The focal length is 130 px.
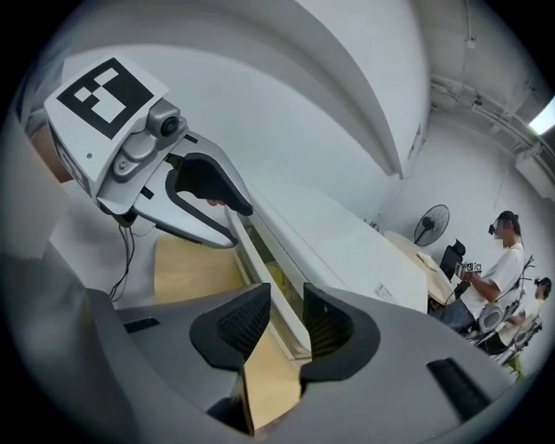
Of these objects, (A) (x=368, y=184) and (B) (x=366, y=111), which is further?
(A) (x=368, y=184)

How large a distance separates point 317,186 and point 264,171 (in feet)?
1.263

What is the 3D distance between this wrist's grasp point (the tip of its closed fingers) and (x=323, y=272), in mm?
60

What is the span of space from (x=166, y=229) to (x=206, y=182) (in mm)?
73

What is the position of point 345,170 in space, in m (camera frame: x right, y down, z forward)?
(0.443, -0.352, 0.829)

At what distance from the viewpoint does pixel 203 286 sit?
1.049 feet

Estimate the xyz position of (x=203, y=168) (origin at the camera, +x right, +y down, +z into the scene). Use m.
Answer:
(-0.084, -0.056, 0.122)

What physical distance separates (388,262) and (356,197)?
4.049 feet

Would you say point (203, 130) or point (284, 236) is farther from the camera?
point (203, 130)

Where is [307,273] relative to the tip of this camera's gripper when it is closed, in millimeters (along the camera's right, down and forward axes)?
(36, 7, 35)

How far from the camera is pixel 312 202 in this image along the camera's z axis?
0.996 feet

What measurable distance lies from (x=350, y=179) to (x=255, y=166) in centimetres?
81.0

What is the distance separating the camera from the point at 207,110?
26.8 centimetres

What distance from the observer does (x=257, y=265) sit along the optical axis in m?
0.149

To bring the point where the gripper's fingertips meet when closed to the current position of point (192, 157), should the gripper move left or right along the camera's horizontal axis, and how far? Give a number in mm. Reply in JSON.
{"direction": "left", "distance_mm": 78}

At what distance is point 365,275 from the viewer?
5.80 inches

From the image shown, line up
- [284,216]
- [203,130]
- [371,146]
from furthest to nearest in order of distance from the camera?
1. [371,146]
2. [203,130]
3. [284,216]

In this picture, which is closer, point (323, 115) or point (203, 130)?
point (203, 130)

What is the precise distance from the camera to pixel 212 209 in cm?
46.3

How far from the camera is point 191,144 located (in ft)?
0.334

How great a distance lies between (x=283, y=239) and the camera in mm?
173

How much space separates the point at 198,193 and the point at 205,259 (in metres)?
0.324

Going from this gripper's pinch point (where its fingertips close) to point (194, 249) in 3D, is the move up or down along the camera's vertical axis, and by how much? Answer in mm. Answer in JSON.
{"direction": "down", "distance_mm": 48}

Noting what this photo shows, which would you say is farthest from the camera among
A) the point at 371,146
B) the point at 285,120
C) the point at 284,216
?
the point at 371,146

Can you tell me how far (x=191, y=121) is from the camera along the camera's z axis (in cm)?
26.3

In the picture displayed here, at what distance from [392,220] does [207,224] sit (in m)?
2.882

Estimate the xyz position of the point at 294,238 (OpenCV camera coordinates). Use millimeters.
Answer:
(16, 24, 170)
